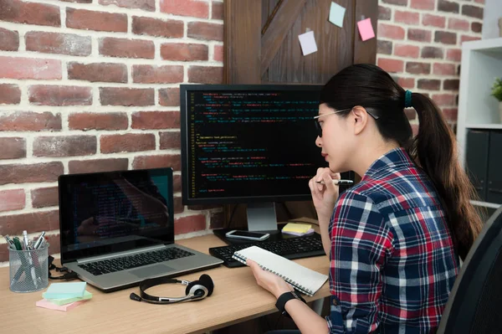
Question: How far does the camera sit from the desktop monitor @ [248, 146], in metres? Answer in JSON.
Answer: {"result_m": 2.083}

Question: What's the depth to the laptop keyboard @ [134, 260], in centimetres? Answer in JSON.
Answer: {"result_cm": 187.1}

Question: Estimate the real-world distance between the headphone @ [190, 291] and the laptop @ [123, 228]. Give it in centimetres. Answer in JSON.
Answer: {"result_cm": 33.2}

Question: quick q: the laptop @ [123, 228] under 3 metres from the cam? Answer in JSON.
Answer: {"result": true}

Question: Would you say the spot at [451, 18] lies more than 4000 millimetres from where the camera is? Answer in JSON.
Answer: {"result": false}

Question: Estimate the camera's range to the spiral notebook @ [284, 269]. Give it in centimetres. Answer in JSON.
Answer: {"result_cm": 179.8}

